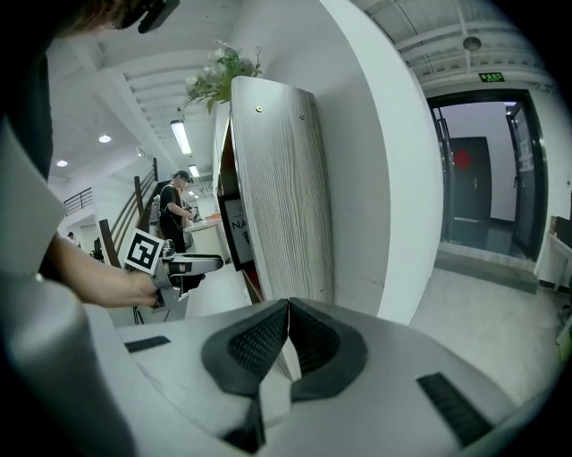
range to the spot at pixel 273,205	16.1 centimetres
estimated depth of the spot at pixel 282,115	14.9 centimetres
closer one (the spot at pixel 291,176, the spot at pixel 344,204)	the spot at pixel 291,176
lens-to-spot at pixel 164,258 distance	19.7 centimetres
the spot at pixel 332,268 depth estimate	23.6 centimetres
